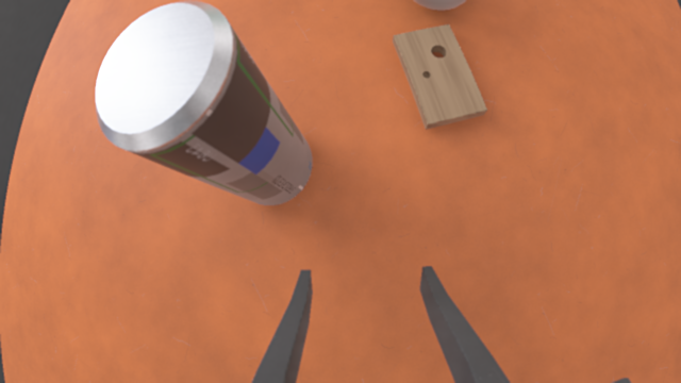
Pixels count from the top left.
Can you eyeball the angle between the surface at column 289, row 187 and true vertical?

0°

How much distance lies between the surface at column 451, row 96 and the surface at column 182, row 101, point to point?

6.7 in

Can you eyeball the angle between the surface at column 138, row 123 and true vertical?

90°

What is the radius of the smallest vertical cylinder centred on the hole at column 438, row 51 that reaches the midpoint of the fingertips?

5.9 in

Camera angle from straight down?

11°

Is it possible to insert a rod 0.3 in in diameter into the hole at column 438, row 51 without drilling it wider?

yep

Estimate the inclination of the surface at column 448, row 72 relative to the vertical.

90°

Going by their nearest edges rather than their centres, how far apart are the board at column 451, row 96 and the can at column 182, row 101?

2.9 in

